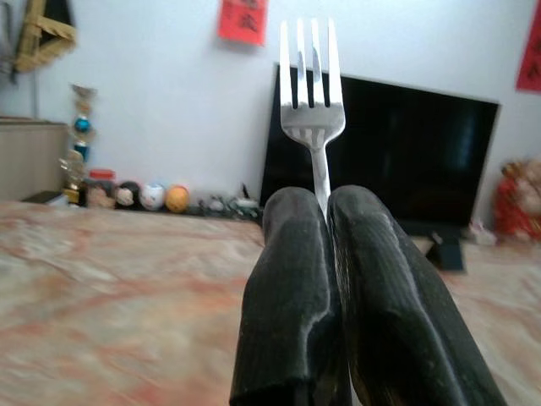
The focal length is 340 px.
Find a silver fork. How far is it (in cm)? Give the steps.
Pixel: (314, 126)
Edge pixels: (280, 119), (344, 117)
Apparent size = sqrt((344 - 280)^2 + (119 - 117)^2) = 64 px
True size ≈ 2.3 cm
Distance from the camera = focal length * true size / apparent size = 340 * 2.3 / 64 = 12.2 cm
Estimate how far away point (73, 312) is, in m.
0.443
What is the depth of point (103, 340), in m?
0.398
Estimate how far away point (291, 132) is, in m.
0.126
